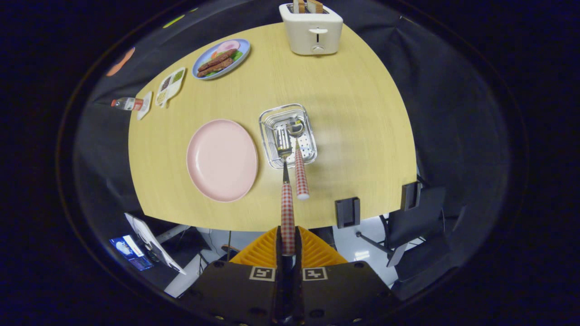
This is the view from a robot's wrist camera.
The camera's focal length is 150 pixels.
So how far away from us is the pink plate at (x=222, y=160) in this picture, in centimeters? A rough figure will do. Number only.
32
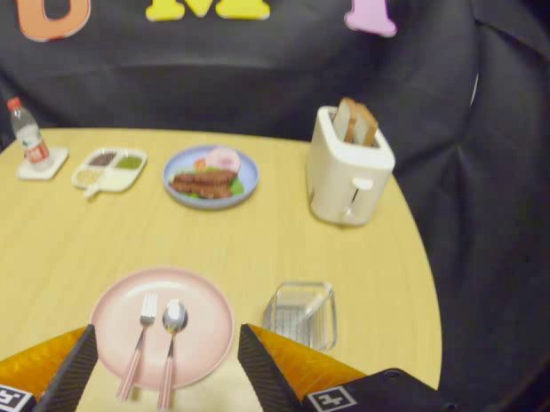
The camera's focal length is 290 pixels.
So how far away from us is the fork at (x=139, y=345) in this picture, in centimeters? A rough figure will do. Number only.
30
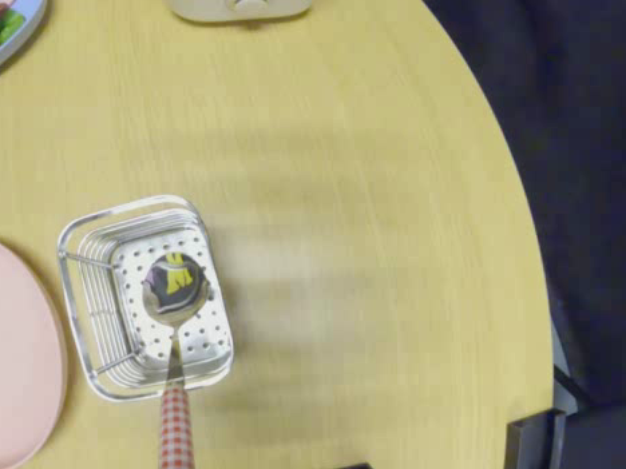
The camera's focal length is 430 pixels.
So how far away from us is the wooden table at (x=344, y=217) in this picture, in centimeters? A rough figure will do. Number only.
32
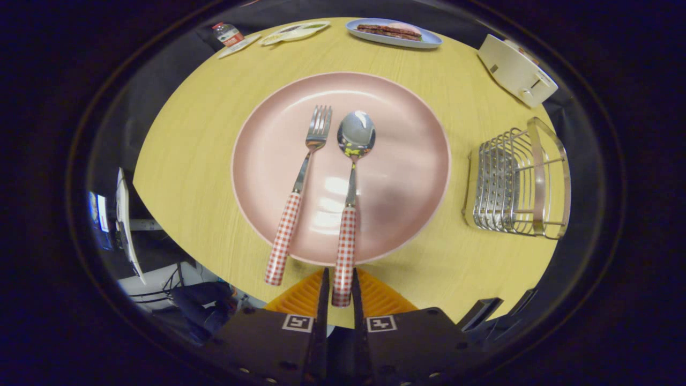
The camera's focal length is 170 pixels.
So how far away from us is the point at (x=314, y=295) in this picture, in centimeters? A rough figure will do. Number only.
10
